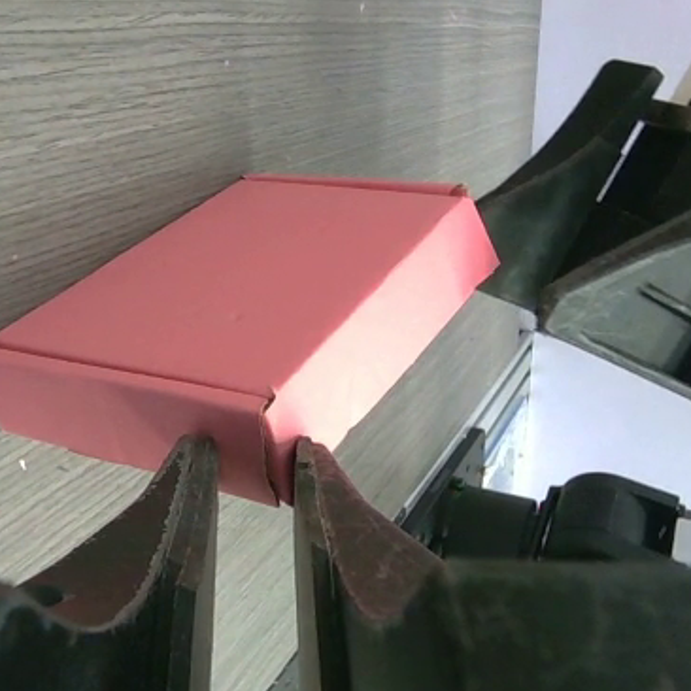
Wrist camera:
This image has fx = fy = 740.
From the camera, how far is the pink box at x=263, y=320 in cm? ~16.4 centimetres
